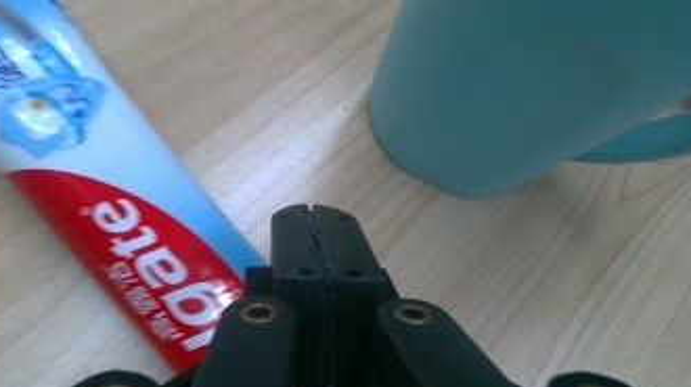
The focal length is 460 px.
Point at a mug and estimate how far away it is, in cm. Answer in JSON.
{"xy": [518, 95], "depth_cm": 11.9}
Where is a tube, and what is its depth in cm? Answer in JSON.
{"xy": [97, 210], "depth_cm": 11.9}
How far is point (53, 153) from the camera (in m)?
0.122
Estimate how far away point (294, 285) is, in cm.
8.4
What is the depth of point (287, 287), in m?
0.084
